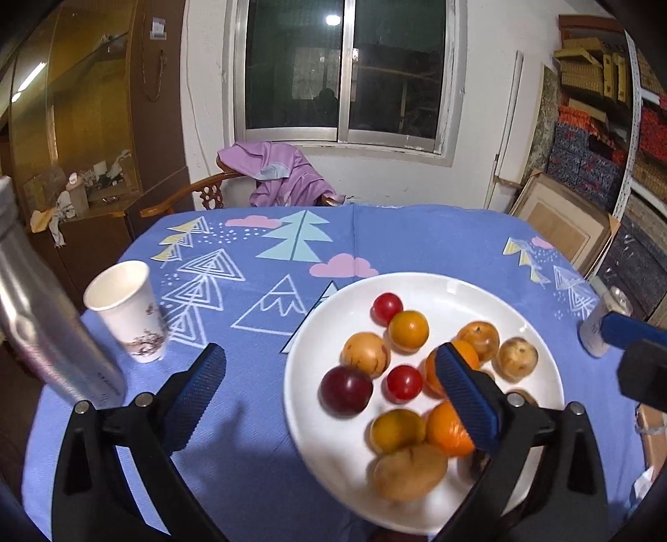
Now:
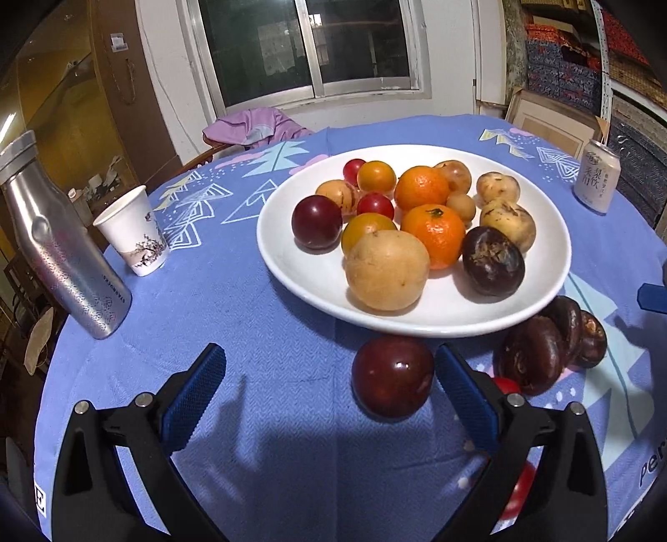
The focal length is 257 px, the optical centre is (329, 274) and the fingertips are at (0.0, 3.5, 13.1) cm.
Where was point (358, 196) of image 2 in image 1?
[389, 360]
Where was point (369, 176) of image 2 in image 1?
[403, 331]
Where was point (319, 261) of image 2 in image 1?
[342, 429]
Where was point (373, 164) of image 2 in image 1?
[409, 315]
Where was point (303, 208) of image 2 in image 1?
[335, 378]
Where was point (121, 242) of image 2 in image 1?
[118, 331]
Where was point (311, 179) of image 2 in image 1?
[339, 313]
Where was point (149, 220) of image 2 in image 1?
[150, 313]
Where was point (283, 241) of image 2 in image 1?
[307, 399]
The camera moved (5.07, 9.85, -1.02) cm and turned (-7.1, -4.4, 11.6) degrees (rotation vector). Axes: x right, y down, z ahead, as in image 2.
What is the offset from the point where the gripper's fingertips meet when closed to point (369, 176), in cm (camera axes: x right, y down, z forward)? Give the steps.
Same point in image 1: (403, 331)
Lens distortion: too large to triangulate
Depth by eye ≈ 22.0 cm
Right of the camera ≈ 3.6 cm
Down from the camera ≈ -9.0 cm
Offset = (right, down, depth) − fingertips = (3.6, -9.0, 22.0) − (0.0, 3.5, 13.1) = (3.6, -12.5, 8.9) cm
Between the fingers? no
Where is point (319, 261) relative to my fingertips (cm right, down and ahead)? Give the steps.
Same point in image 1: (342, 429)
Lens distortion: too large to triangulate
Depth by eye ≈ 18.9 cm
Right of the camera = (x − centre x) × depth ÷ focal length = (319 − 329) × 18.9 ÷ 257 = -0.7 cm
Down from the camera = (y − centre y) × depth ÷ focal length = (261 − 274) × 18.9 ÷ 257 = -1.0 cm
Offset = (right, down, depth) − fingertips = (-0.7, -1.0, 18.9) − (0.0, 3.5, 13.1) = (-0.7, -4.5, 5.8) cm
Between the fingers? no
